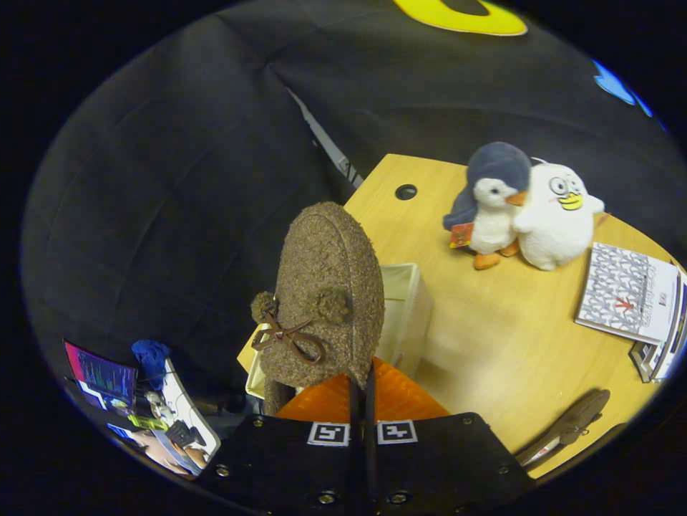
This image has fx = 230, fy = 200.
Do you think point (245, 117) or the wooden table seen at (505, 345) is closer to the camera? -> wooden table seen at (505, 345)
distance from point (215, 325) to the wooden table seen at (505, 345)? Measure in centimeters. -> 97.8
Point (215, 325): how much farther than point (258, 426)? Measure in centimeters. -> 77.5
